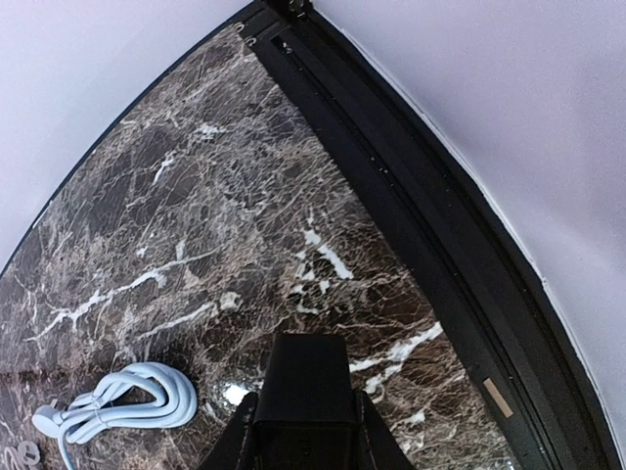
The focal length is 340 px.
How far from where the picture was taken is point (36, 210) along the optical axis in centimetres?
33.9

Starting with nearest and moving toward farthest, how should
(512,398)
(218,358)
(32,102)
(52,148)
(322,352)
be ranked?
1. (322,352)
2. (512,398)
3. (218,358)
4. (32,102)
5. (52,148)

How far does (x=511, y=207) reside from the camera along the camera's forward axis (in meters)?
0.179

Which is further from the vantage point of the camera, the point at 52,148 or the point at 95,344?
the point at 52,148

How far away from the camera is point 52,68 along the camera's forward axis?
8.73 inches

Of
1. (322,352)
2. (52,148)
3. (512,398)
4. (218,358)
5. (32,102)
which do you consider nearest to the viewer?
(322,352)

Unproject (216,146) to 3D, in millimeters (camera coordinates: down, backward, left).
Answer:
(-66, -236, 65)

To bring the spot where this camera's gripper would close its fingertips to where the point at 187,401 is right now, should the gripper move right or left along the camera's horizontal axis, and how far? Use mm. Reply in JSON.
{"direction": "left", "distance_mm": 80}

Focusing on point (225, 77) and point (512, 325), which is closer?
point (512, 325)

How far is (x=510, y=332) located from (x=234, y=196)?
0.637 feet

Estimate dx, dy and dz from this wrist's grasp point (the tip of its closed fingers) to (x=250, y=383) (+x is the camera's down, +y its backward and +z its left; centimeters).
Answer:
(4.1, -10.3, 3.4)

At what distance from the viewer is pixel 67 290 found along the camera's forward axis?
27.8cm

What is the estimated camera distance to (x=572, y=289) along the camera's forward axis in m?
0.152

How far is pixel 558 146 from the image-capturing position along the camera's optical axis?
11.9 cm

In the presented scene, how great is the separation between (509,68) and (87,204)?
35.1 centimetres

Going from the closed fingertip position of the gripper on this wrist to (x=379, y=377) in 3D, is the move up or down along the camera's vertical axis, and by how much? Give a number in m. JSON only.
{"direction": "down", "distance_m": 0.027}

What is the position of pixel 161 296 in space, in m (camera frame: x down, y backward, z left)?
(0.045, -0.231, 0.106)

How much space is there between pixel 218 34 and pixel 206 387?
0.290 meters

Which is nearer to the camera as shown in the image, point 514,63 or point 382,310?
point 514,63

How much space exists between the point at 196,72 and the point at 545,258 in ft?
0.988

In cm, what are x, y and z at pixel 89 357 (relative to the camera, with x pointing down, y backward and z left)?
(11.3, -25.3, 19.9)

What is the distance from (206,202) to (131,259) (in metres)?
0.086

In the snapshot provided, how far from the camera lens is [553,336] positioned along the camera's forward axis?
6.50 inches

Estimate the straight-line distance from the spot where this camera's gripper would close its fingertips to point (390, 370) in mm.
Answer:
93

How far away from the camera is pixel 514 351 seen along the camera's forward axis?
0.524 ft

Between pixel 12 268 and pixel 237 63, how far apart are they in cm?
40.4

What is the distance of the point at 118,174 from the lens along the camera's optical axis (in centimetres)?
27.2
